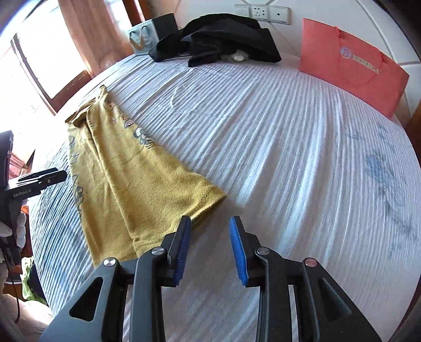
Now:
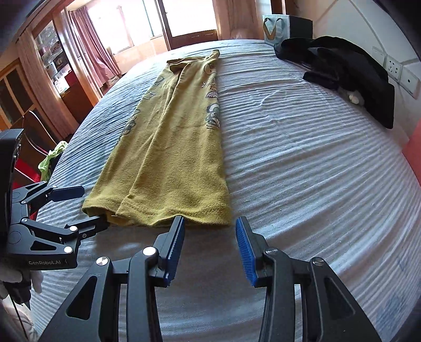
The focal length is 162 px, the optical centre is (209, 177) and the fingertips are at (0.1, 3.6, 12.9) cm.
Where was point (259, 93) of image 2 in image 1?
[164, 99]
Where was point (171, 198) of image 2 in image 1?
[169, 213]
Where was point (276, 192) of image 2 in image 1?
[234, 155]
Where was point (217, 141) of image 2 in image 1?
[165, 151]
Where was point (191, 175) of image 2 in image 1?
[168, 188]
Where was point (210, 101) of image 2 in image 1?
[132, 128]
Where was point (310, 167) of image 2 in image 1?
[242, 125]
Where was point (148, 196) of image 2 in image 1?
[150, 228]
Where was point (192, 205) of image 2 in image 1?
[189, 204]
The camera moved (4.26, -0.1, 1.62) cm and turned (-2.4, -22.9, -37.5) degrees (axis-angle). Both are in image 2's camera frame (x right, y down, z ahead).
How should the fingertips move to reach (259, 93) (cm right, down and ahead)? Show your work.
Same point in image 1: (164, 99)
Lens distortion: too large to triangulate
Depth ≈ 25.1 cm
Right of the camera ≈ 8.9 cm
Down from the camera ≈ -15.0 cm
From the fingertips = (right, down, depth) - fingertips = (8.9, -15.0, 25.1) - (0.1, 3.6, 12.9) = (8.8, -18.6, 12.2) cm
Between the fingers? no
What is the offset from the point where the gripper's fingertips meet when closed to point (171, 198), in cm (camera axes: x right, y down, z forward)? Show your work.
Same point in image 1: (169, 213)
Lens distortion: small
With the camera's turn undone = (169, 213) rotated by (2.4, 22.9, 37.5) degrees = (219, 195)
Shift in x = 219 - 171 = 48 px
Pixels from centre = 219 - 209 = 10 px
Depth = (focal length · move right - pixels from centre · move ahead) / shift = (162 · 4.26 - 10 · 1.62) / 48 = (690.12 - 16.2) / 48 = 673.92 / 48 = 14.0 cm
Right of the camera = (x - centre x) · depth / focal length = (171 - 209) · 14.0 / 162 = -3.3 cm
Down from the camera = (y - centre y) · depth / focal length = (198 - 177) · 14.0 / 162 = 1.8 cm
From the fingertips = (right, down, depth) - fingertips = (-3.3, 1.8, 14.0) - (0.1, 3.6, 12.9) = (-3.4, -1.8, 1.1) cm
Between the fingers? no
